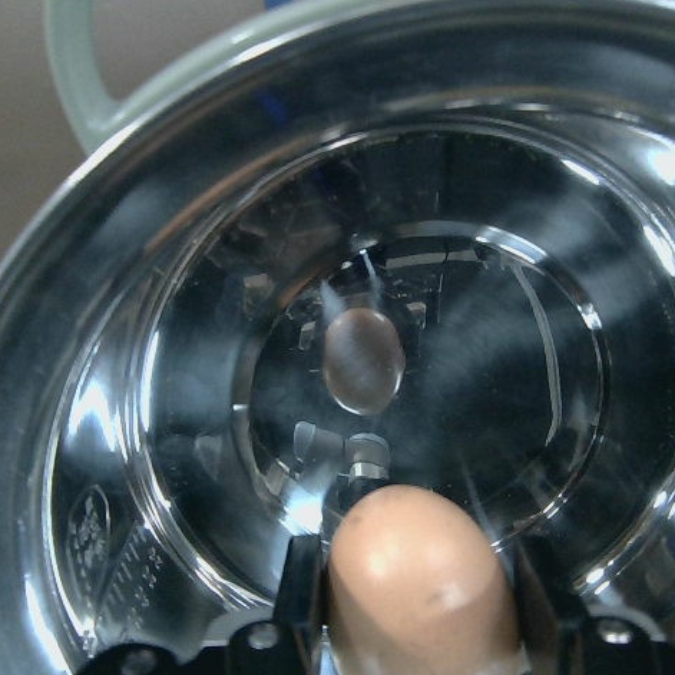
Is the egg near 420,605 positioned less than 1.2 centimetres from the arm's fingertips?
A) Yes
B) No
B
